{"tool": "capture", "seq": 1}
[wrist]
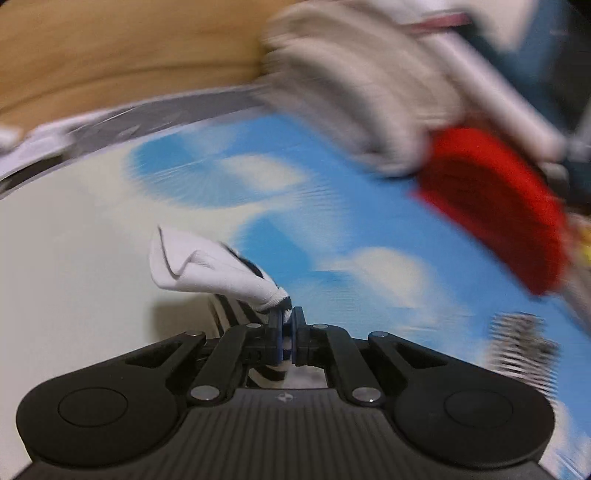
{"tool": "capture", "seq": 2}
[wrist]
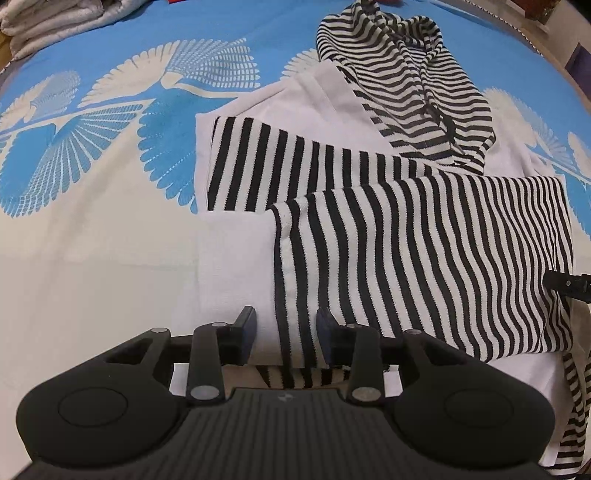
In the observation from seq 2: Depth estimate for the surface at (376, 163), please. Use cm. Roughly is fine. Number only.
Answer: 22
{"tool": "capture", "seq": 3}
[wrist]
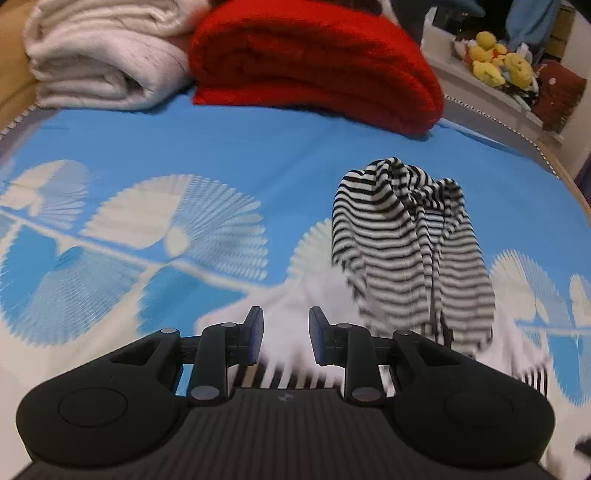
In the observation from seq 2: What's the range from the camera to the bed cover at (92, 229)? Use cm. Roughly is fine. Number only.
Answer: 20
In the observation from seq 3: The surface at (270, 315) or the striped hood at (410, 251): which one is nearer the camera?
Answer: surface at (270, 315)
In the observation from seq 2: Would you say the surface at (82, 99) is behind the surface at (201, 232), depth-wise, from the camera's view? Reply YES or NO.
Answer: YES
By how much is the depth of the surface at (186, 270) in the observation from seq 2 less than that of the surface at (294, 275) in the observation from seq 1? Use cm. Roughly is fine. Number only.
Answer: 18
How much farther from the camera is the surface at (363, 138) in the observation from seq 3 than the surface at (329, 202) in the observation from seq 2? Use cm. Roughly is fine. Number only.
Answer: 30
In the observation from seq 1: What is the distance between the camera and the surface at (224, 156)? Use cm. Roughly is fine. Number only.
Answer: 51
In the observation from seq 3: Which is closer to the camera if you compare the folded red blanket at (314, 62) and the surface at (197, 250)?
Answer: surface at (197, 250)
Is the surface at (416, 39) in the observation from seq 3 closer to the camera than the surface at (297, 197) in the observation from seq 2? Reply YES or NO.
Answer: NO
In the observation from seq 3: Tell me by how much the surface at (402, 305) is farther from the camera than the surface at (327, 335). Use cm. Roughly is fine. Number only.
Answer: 18
